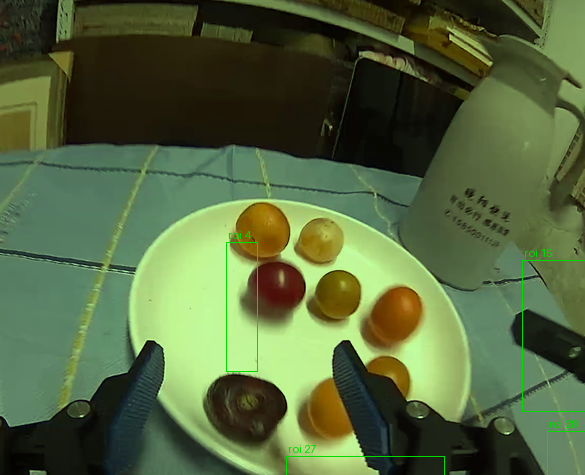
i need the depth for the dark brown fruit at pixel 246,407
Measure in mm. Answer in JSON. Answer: {"result_mm": 144}
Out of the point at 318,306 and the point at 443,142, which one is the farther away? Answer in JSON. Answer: {"result": "point at 443,142"}
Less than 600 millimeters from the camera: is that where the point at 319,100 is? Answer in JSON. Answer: {"result": false}
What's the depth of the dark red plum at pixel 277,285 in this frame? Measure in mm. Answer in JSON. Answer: {"result_mm": 211}
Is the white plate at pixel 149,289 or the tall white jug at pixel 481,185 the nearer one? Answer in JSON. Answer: {"result": "white plate"}
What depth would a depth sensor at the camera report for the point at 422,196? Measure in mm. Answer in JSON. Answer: {"result_mm": 362}
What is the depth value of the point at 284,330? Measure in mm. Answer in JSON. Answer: {"result_mm": 229}
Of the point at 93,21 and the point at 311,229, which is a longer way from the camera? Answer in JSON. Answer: {"result": "point at 93,21"}
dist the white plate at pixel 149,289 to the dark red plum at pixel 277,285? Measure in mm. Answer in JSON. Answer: {"result_mm": 86}
